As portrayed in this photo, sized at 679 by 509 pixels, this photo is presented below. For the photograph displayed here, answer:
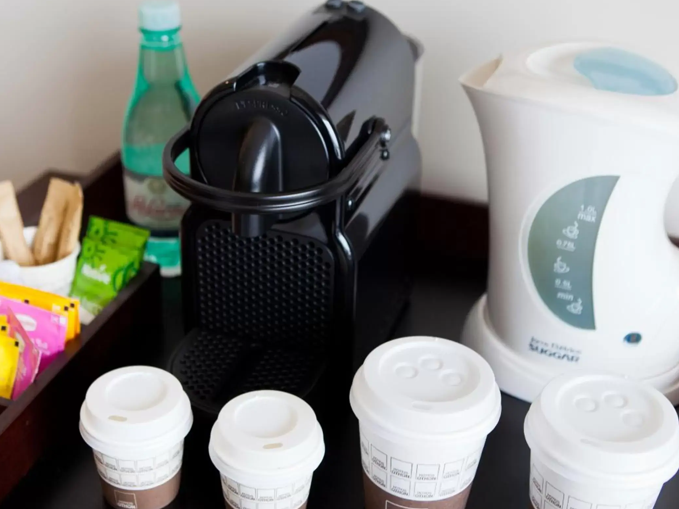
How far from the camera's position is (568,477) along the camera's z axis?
542 millimetres

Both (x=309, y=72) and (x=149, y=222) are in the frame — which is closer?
(x=309, y=72)

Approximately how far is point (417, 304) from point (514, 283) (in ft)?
0.58

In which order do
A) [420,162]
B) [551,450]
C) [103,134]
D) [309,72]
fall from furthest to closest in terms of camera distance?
[103,134] → [420,162] → [309,72] → [551,450]

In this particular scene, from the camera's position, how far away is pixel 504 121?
68 centimetres

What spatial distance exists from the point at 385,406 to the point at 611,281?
242mm

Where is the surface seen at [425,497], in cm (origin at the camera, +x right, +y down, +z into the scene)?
(6, 16, 59)

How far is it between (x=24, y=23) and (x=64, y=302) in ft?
1.58

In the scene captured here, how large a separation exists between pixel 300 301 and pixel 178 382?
5.1 inches

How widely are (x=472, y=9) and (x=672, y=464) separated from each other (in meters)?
0.52

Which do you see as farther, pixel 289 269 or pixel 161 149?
pixel 161 149

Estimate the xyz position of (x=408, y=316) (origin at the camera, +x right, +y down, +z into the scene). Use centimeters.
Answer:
(7, 6, 88)

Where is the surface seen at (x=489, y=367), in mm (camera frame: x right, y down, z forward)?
(101, 77, 598)

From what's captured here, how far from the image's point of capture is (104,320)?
2.43ft

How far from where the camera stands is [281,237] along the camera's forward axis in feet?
2.26

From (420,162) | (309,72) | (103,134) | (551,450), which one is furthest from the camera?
(103,134)

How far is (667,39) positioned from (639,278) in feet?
0.92

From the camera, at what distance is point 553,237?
70 cm

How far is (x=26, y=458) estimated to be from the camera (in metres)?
0.65

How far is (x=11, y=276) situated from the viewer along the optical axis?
759mm

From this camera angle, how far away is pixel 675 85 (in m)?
0.67

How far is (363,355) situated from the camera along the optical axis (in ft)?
2.46

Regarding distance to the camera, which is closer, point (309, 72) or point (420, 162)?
point (309, 72)
